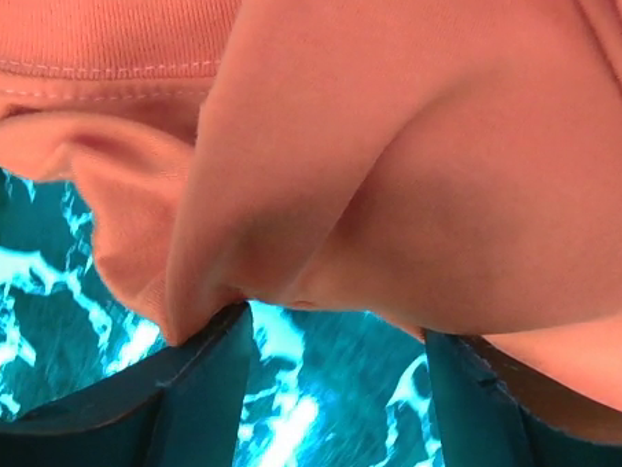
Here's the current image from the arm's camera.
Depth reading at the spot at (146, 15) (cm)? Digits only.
12.4
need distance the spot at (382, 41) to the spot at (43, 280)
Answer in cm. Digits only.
12.6
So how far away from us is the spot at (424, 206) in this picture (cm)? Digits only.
12.6
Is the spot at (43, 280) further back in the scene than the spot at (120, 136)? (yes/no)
yes
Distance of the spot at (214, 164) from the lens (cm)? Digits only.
11.6
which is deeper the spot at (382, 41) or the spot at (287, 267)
spot at (287, 267)
